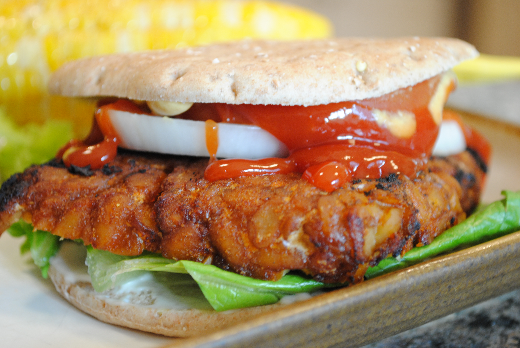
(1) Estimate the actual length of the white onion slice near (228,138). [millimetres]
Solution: Around 87mm
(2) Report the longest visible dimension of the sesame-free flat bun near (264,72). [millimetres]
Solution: Around 101mm
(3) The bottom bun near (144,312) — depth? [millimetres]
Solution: Around 141mm
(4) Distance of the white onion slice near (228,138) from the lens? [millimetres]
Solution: Around 148mm
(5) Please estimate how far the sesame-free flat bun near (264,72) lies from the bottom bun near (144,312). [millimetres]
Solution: Around 62mm
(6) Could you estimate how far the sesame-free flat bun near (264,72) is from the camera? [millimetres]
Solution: Around 136mm
